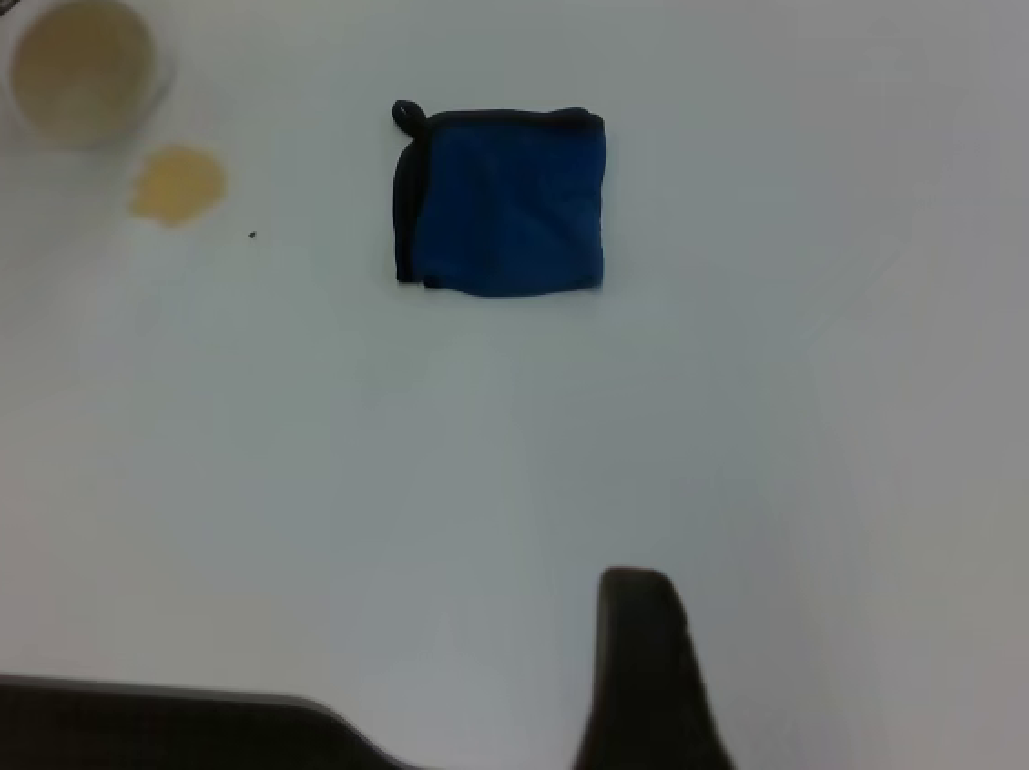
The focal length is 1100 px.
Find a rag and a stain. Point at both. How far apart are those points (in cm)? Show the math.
Rag: pixel (505, 199), depth ≈ 57.8 cm
Stain: pixel (177, 186), depth ≈ 60.7 cm
Offset across the image ≈ 17.8 cm
Depth offset = 60.7 − 57.8 = 2.9 cm
Distance = √(offset across the image² + depth offset²) = √(17.8² + 2.9²) = 18.0 cm
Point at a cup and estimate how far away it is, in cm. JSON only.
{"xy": [73, 70], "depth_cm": 61.7}
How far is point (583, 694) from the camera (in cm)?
45.9
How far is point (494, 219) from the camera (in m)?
0.572
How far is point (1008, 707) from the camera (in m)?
0.450
